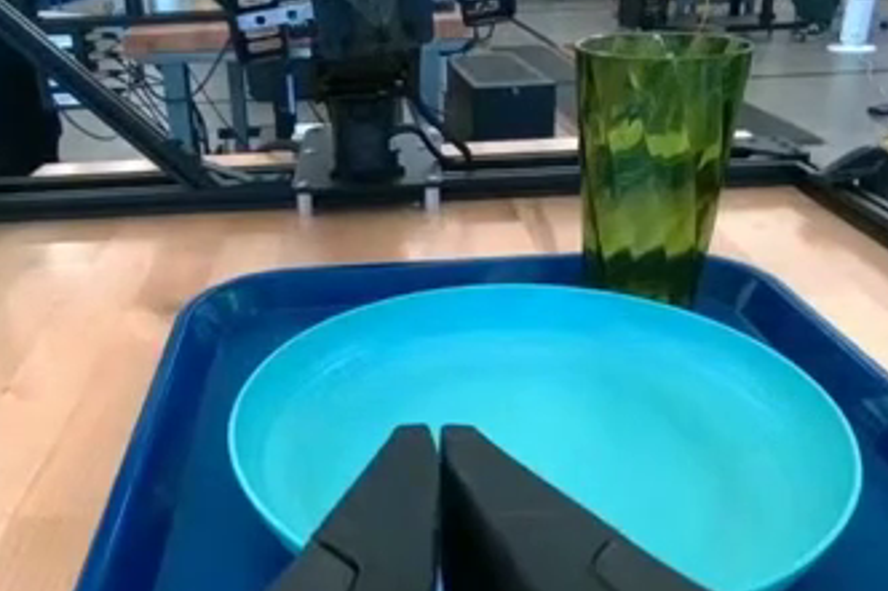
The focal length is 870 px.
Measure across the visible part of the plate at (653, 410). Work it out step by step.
Actual span ≈ 24.4 cm
Edges: (242, 392), (860, 473)
Span in the image = √((860 − 242)² + (473 − 392)²) = 623 px
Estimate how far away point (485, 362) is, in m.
0.447
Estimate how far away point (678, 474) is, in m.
0.350
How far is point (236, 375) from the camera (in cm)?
47.5
